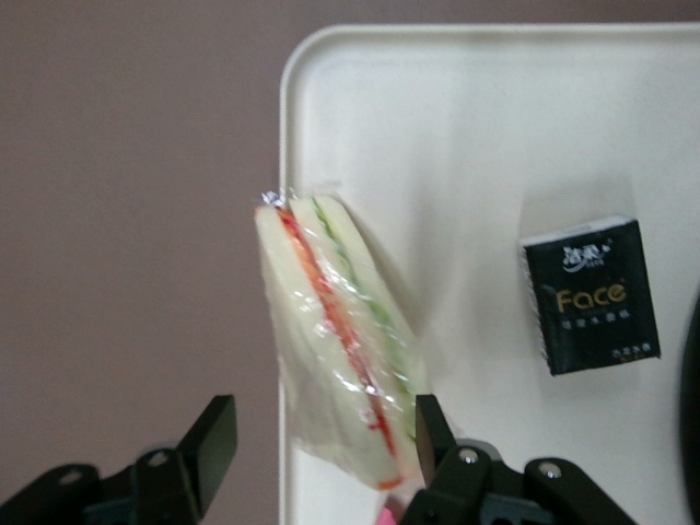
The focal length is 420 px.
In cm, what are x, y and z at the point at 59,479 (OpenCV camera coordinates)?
(-6.6, 4.9, 9.4)

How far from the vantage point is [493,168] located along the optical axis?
224 millimetres

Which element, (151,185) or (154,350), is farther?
(154,350)

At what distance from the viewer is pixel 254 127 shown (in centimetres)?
24.2

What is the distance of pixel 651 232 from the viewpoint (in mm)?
218

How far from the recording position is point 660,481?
243 millimetres

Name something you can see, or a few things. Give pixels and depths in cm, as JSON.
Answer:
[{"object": "black Face packet", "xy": [591, 293], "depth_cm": 20.1}, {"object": "sandwich", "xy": [335, 350], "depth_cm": 19.0}]

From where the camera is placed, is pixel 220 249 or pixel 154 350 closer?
pixel 220 249

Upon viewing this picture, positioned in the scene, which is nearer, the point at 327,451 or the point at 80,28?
the point at 327,451

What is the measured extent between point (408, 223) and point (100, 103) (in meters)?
0.20

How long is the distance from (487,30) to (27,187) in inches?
11.61

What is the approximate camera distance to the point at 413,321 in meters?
0.25

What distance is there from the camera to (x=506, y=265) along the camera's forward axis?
0.23 m

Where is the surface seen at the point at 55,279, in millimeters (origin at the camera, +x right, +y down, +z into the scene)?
(-203, 11, 282)

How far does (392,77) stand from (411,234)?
3.34 inches

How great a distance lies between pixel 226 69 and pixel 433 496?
237mm

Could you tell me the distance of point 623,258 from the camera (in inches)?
7.76

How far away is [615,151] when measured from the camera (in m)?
0.21
